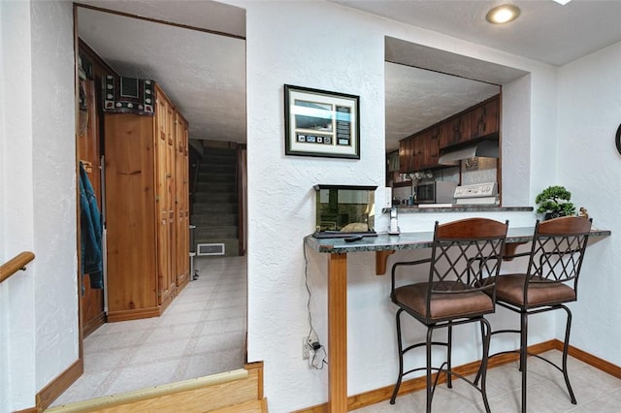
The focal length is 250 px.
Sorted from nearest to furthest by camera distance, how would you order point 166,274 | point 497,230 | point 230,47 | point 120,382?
1. point 497,230
2. point 120,382
3. point 230,47
4. point 166,274

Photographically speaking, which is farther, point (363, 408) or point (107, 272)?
point (107, 272)

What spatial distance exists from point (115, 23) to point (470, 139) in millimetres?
3439

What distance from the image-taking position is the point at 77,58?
1.48m

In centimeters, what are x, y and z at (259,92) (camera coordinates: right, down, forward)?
(-28, -63, 137)

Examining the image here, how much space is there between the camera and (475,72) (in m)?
2.02

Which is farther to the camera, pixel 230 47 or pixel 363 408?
pixel 230 47

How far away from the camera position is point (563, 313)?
2.07 m

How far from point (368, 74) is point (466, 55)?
84cm

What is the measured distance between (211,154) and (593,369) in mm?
7408

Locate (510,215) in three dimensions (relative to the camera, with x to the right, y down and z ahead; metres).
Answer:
(1.59, 0.07, 1.95)

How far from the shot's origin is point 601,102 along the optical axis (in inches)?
73.8

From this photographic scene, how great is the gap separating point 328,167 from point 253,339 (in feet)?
3.49

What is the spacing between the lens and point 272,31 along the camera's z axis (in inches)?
54.1

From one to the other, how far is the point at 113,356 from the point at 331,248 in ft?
5.89

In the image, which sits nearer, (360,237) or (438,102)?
(360,237)

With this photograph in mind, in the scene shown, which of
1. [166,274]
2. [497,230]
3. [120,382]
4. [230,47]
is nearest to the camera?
[497,230]

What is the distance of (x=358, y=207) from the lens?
1.49 meters

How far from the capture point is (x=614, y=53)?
1801 millimetres

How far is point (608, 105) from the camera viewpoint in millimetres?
1836

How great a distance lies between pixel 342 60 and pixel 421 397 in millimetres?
2204

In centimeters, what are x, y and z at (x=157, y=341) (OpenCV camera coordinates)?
(-117, 104, 189)

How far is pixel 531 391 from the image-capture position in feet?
5.41
